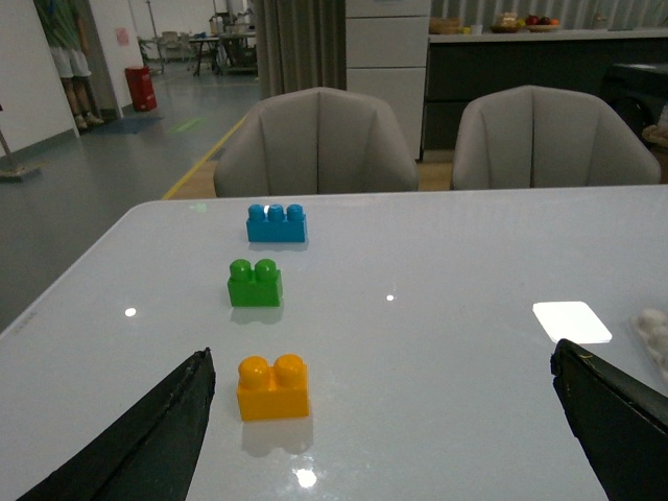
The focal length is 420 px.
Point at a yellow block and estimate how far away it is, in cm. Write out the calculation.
Pixel: (272, 387)
Opposite edges: (236, 389), (308, 385)
Size in pixels = sqrt((308 - 236)^2 + (389 - 385)^2) = 72 px
True size ≈ 6.5 cm
Distance = focal length * true size / size in pixels = 420 * 6.5 / 72 = 37.9 cm
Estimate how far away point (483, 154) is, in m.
1.030
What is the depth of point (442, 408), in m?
0.399
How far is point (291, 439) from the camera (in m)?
0.373
